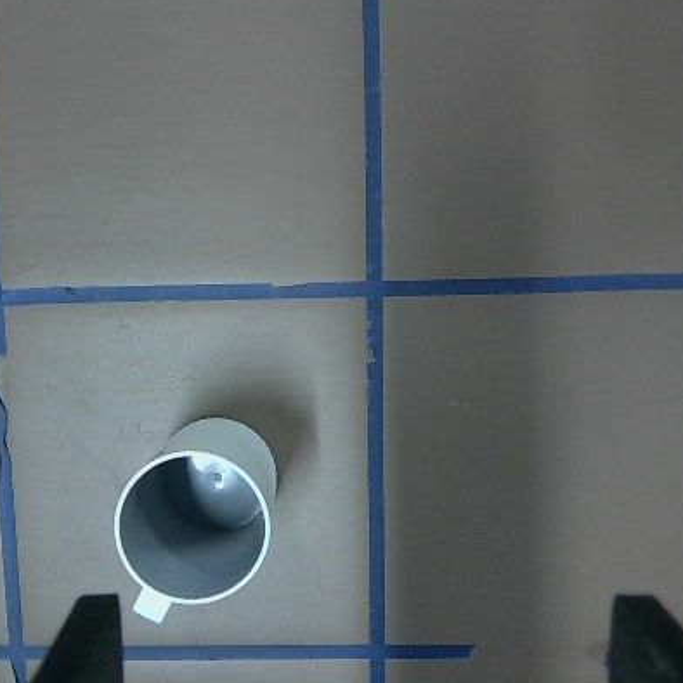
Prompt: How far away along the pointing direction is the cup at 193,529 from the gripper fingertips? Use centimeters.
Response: Approximately 33.8 cm

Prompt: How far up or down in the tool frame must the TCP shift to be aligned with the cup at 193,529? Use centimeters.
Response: Down: 10.8 cm

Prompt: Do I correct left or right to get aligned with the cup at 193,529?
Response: Left

